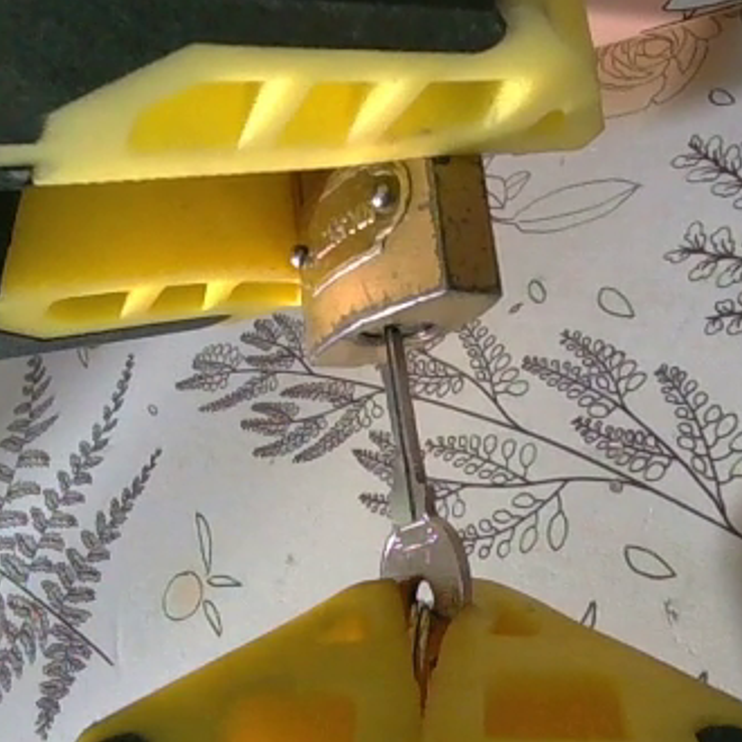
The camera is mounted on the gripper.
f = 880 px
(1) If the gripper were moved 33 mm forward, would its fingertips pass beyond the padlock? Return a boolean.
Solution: True
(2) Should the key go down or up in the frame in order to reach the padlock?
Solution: up
